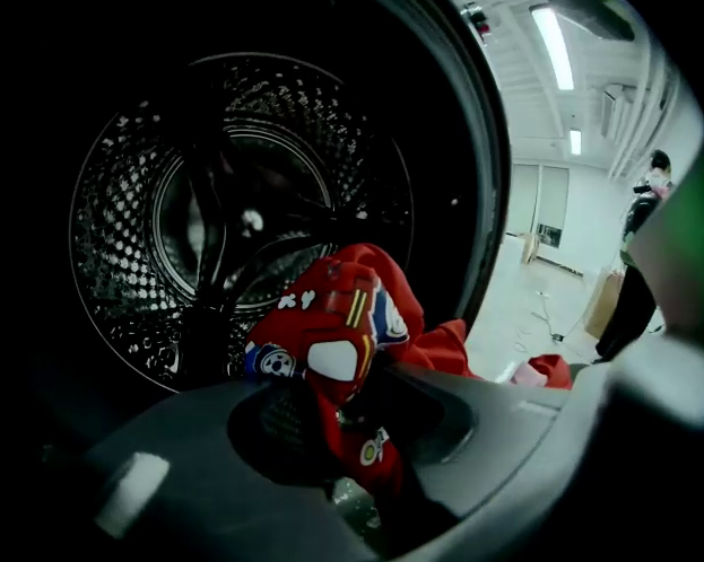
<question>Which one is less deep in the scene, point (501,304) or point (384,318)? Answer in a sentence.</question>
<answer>Of point (501,304) and point (384,318), the one in front from the camera's view is point (384,318).</answer>
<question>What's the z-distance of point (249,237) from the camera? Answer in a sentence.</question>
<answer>The depth of point (249,237) is 0.417 metres.</answer>
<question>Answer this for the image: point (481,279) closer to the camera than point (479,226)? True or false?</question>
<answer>False</answer>
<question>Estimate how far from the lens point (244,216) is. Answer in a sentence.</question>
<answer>The distance from the camera to point (244,216) is 0.392 metres.</answer>
